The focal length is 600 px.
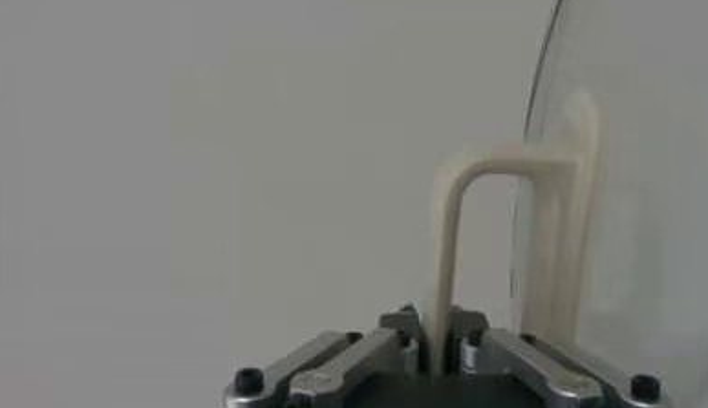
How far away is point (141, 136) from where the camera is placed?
0.52 metres

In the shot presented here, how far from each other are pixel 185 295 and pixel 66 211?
0.406 ft

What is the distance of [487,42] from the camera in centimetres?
45.1

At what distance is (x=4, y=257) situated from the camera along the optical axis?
1.829ft

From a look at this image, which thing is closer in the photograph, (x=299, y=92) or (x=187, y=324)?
(x=299, y=92)

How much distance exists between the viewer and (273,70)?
483 millimetres

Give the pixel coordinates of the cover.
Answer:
(679, 198)

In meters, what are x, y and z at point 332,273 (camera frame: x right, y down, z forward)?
(-0.018, 0.061, 0.542)

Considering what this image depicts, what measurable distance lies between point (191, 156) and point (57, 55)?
0.427 ft

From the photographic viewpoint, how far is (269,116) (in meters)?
0.50

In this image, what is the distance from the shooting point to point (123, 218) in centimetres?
53.9

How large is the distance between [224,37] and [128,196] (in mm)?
164

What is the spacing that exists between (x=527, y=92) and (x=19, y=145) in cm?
42.4

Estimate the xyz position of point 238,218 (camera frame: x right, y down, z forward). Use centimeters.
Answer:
(-9.8, 1.2, 53.4)

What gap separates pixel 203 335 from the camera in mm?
567

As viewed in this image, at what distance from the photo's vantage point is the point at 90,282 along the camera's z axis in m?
0.56

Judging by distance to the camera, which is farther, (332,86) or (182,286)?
(182,286)

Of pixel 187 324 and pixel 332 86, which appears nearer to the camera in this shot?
pixel 332 86
